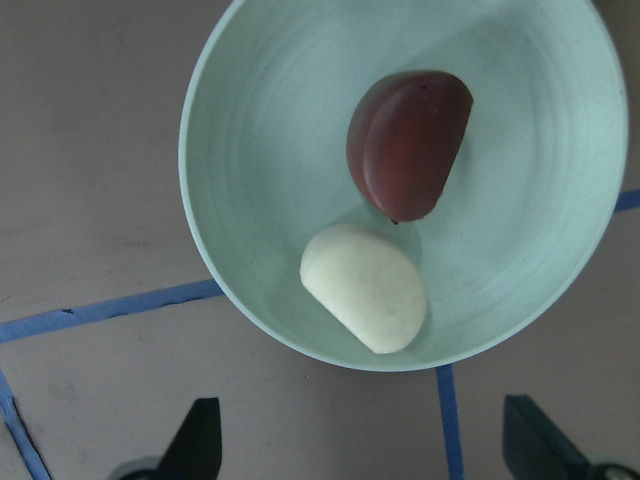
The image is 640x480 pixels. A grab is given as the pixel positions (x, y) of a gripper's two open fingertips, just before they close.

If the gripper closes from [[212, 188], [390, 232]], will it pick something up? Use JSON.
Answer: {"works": false, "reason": "slips"}

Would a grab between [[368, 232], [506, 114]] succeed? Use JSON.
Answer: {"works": false, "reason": "slips"}

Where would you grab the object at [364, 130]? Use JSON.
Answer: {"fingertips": [[324, 116], [457, 160]]}

